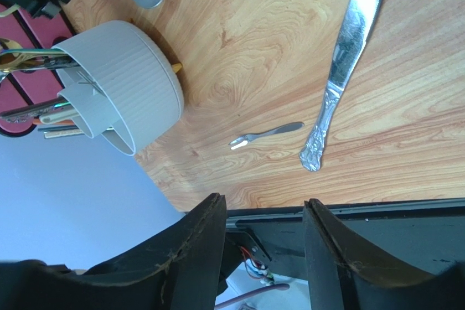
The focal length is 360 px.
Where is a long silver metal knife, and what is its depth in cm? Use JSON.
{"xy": [363, 7], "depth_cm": 21.8}
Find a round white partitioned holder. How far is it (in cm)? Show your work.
Pixel: (122, 93)
Endpoints: (88, 30), (149, 144)
Size in pixels = sqrt((149 - 88)^2 + (144 - 30)^2) = 129 px
True size ≈ 14.1 cm
Depth = focal length * true size / size in pixels = 360 * 14.1 / 129 = 39.3 cm
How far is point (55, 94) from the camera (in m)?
0.59
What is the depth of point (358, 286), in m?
0.06
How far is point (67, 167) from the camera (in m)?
0.81
